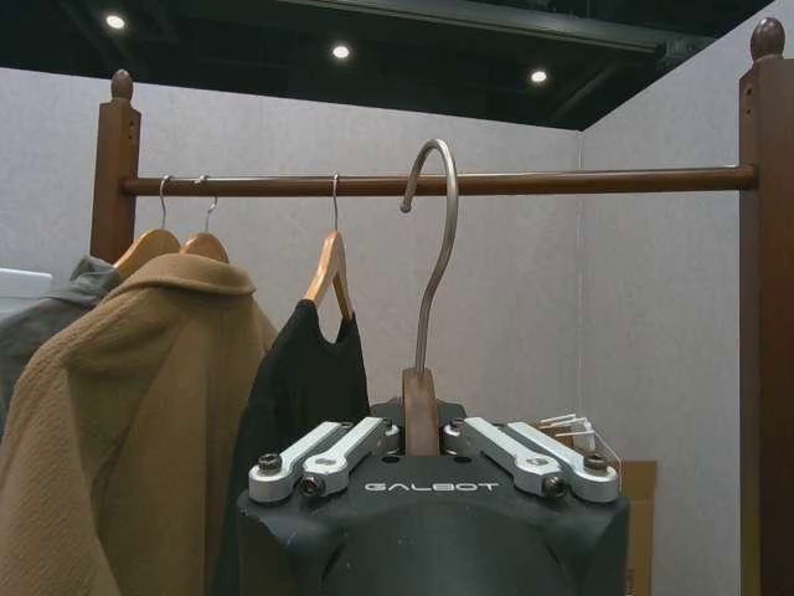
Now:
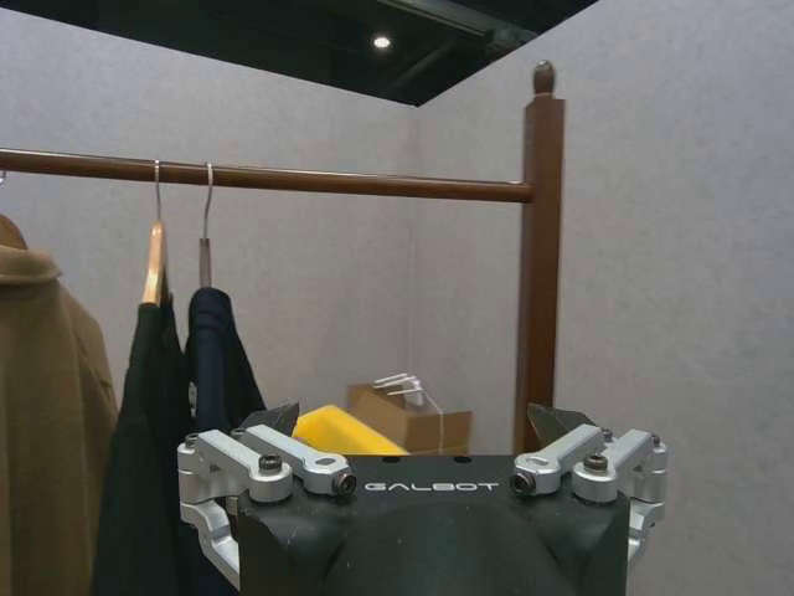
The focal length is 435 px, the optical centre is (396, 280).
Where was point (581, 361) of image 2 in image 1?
out of view
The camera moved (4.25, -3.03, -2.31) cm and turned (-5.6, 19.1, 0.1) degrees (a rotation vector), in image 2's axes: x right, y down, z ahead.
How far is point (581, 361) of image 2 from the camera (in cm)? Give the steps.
In image 1: out of view, so can't triangulate
Estimated depth: about 103.0 cm
